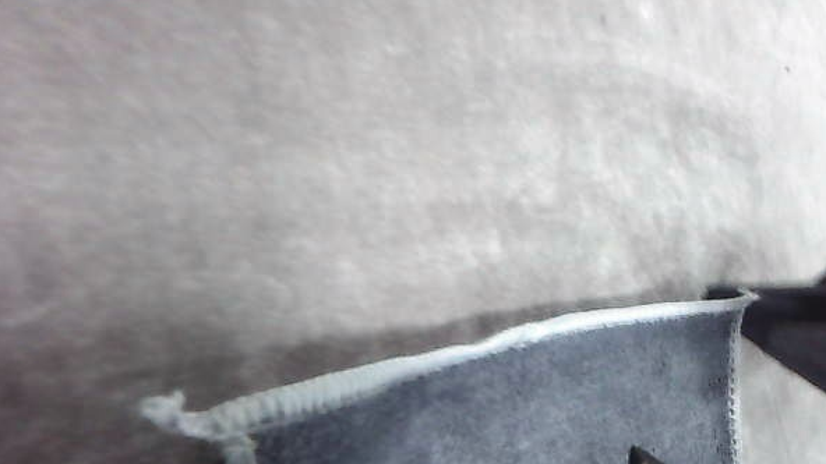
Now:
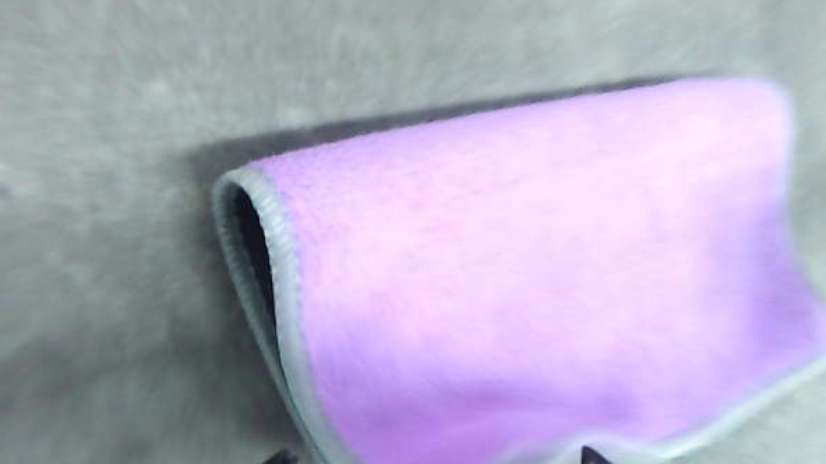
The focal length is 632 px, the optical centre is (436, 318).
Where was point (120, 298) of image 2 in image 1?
out of view
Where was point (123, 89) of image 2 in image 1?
out of view
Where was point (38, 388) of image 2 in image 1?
out of view
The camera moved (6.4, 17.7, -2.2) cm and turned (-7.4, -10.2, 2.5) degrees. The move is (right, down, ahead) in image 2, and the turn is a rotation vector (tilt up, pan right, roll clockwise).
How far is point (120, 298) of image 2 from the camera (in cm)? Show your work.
Same point in image 1: out of view, so can't triangulate
Estimated depth ≈ 14.9 cm
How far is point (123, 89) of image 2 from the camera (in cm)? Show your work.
Same point in image 1: out of view, so can't triangulate
Estimated depth ≈ 15.1 cm
